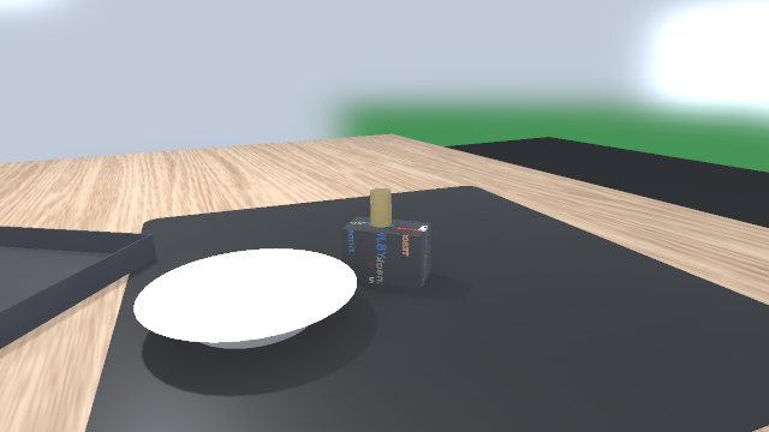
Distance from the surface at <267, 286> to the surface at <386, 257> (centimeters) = 9.2 centimeters
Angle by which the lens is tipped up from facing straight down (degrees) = 73°
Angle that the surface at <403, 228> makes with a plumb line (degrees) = 89°
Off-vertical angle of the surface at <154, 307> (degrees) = 57°
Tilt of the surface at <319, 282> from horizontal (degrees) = 31°
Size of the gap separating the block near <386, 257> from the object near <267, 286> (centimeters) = 1.0 centimeters
